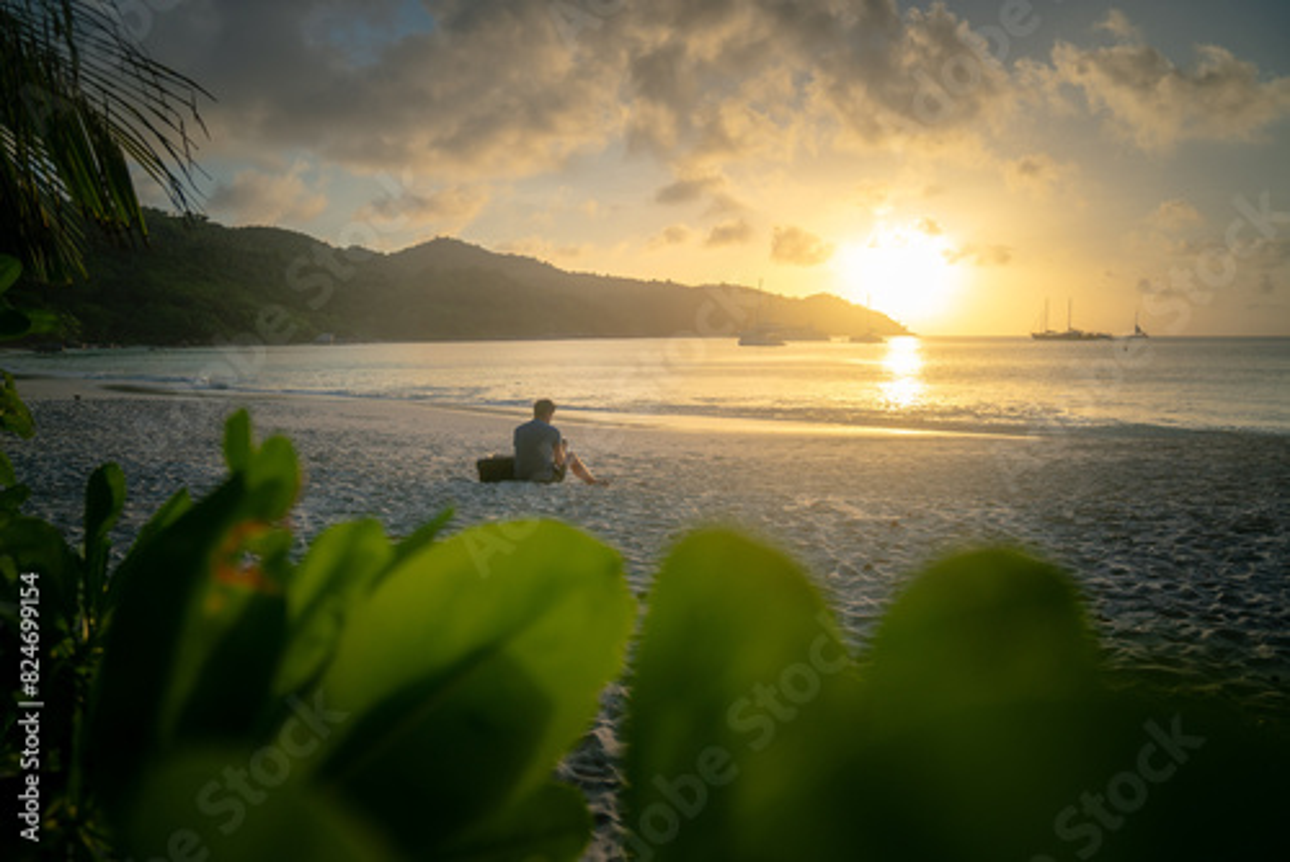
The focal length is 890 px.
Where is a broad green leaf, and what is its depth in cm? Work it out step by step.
Position in the image: (166, 628)
Edge pixels: (109, 801), (233, 476)
Apparent size = sqrt((233 - 109)^2 + (801 - 476)^2) = 348 px
Physical size: about 13.0 cm
Distance = focal length * physical size / apparent size = 890 * 13.0 / 348 = 33.2 cm
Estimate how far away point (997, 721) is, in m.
0.326
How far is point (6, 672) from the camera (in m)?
0.389
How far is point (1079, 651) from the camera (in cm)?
32.6
